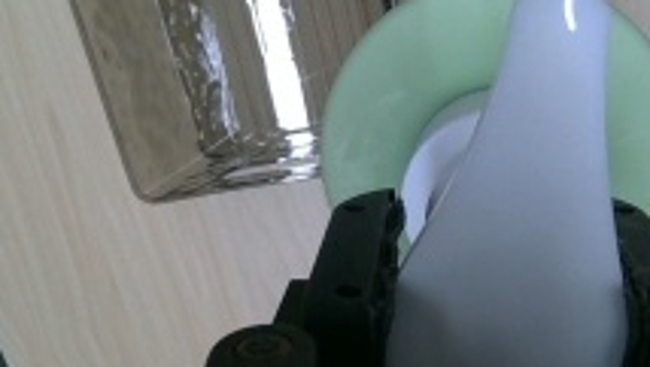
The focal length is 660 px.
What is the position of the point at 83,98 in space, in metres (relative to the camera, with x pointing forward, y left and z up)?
(0.450, 0.151, 0.053)

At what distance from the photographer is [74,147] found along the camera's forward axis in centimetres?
46.4

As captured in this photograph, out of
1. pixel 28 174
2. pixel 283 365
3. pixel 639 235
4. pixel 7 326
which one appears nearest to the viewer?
pixel 283 365

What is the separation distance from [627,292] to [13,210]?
1.599 feet

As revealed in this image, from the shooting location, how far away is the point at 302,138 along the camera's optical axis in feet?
1.36

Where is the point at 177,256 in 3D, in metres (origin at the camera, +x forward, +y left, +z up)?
(0.470, 0.098, -0.050)

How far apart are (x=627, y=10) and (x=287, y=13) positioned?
0.624ft

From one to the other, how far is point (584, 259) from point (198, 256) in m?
0.40

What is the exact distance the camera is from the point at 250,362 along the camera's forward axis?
7.2 centimetres

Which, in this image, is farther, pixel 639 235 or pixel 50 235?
pixel 50 235

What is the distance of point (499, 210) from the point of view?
87 millimetres

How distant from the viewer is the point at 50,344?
0.53 m

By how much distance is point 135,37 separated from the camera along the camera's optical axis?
1.275 feet

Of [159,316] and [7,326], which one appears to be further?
[7,326]

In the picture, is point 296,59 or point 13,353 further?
point 13,353

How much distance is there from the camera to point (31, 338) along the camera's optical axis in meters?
0.53

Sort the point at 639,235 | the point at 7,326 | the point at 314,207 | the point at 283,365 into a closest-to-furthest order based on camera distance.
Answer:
the point at 283,365, the point at 639,235, the point at 314,207, the point at 7,326

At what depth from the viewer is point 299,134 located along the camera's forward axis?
16.35 inches

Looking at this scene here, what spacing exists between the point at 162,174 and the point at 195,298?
0.12 m

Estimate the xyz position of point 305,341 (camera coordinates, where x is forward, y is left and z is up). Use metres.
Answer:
(0.075, 0.002, -0.018)

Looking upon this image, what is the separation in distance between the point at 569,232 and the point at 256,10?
13.30 inches

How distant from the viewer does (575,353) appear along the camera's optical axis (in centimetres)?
7.8
